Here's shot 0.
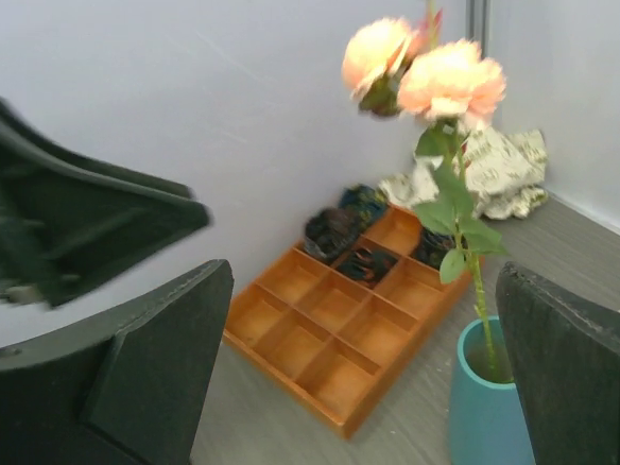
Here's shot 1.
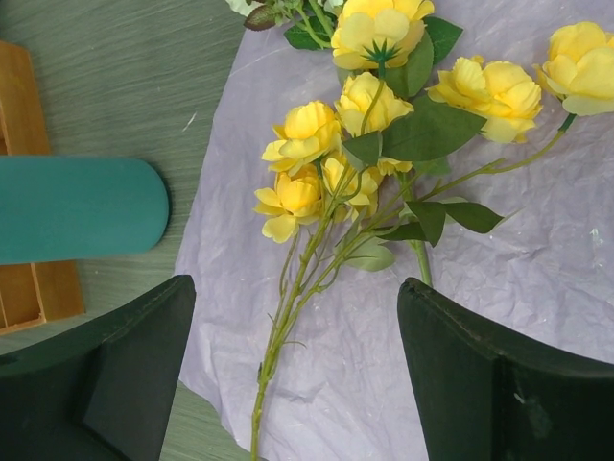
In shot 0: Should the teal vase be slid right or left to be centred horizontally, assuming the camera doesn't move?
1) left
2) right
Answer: 1
